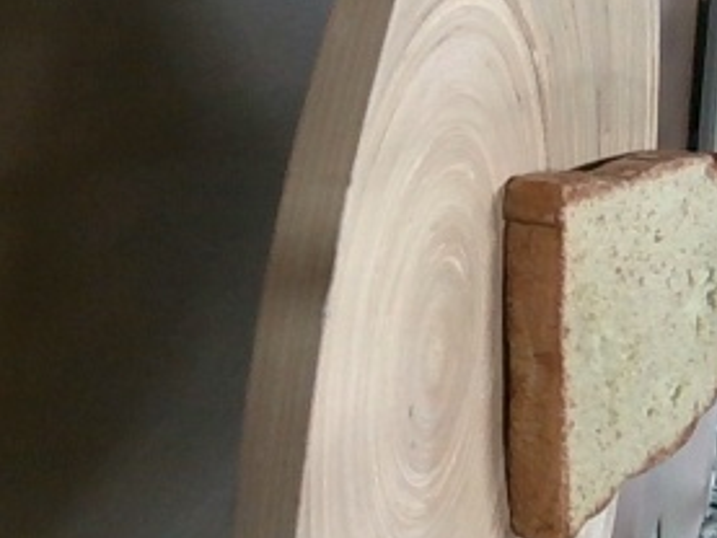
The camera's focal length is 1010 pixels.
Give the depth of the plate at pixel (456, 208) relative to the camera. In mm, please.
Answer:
252
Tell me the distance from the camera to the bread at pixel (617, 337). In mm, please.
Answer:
322
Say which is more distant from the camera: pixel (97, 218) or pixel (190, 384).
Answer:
pixel (190, 384)
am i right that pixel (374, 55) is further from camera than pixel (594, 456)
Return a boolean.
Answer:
false
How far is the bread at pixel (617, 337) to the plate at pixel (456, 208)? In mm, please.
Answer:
98
